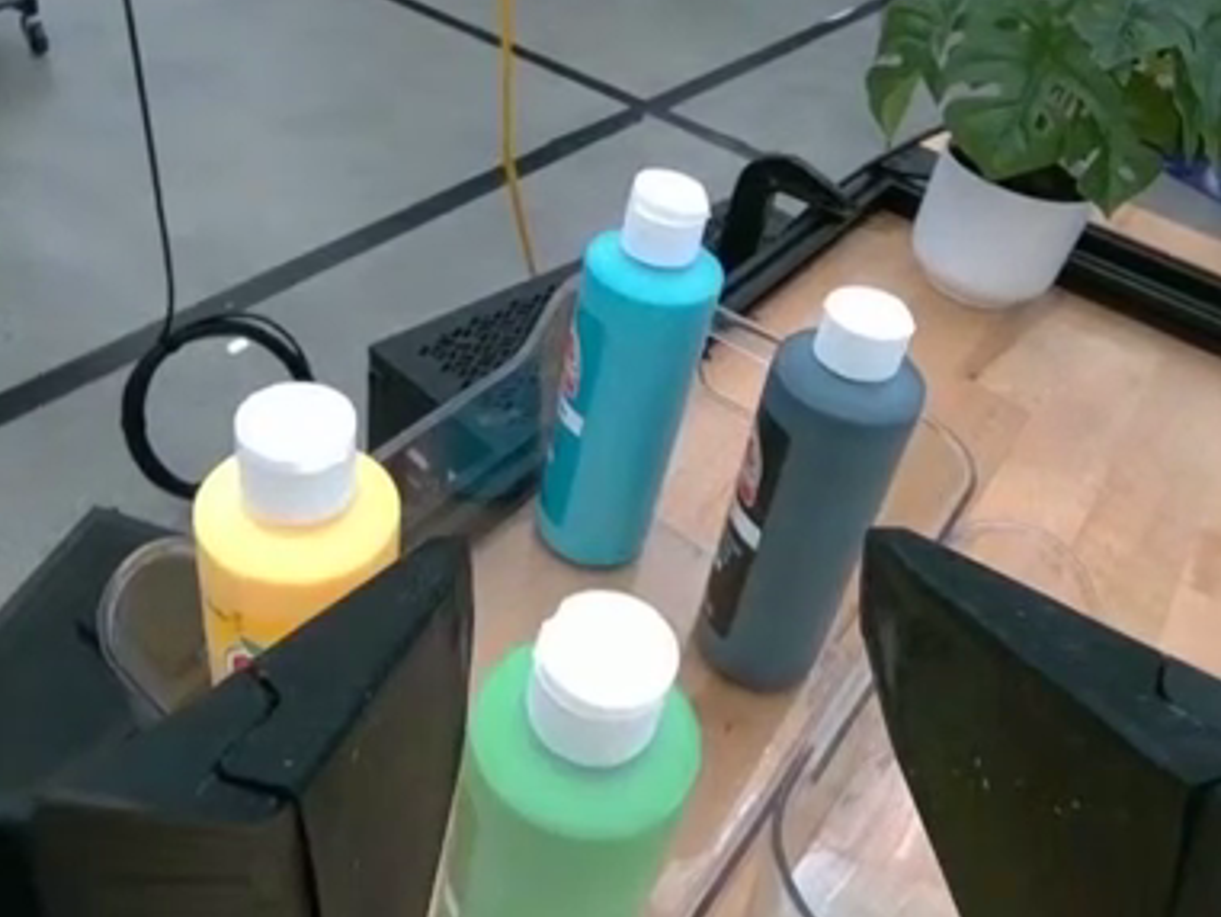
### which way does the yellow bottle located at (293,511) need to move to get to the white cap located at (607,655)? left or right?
right

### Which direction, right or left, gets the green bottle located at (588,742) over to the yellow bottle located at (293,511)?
left

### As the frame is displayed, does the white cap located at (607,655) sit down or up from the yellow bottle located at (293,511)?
down

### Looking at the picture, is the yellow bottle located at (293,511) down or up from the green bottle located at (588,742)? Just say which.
up

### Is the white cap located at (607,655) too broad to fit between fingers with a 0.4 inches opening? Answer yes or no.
yes

